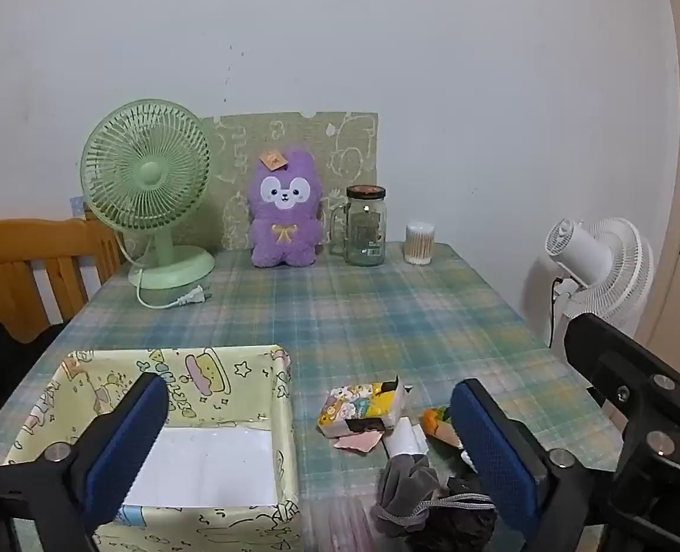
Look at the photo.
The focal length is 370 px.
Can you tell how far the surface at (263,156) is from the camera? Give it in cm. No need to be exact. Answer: 67
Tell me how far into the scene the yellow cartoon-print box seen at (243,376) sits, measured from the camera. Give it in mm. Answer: 289
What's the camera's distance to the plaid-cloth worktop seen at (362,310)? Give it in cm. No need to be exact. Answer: 54
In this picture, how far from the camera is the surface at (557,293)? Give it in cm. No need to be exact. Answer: 74
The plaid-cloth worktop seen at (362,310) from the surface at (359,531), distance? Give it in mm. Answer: 340
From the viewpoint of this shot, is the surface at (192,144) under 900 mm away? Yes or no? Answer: yes
